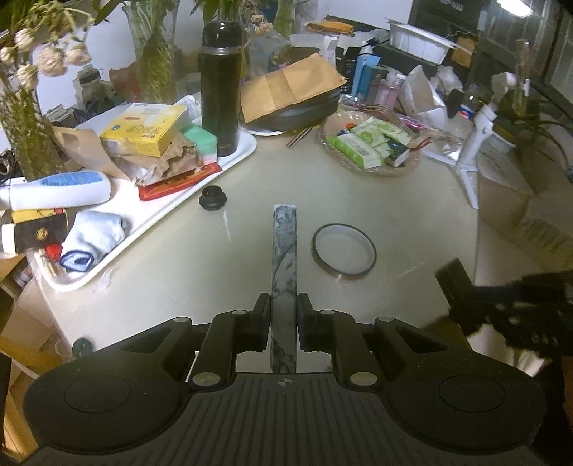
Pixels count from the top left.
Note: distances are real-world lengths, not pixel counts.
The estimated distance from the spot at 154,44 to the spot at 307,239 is 16.3 inches.
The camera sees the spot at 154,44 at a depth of 12.6 inches.
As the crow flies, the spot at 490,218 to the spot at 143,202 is 56.4 inches.
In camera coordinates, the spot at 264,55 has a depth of 22.8 inches.
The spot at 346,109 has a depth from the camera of 23.2 inches.
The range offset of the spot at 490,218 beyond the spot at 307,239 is 26.9 inches.
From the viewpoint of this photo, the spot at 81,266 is 9.9 inches away.
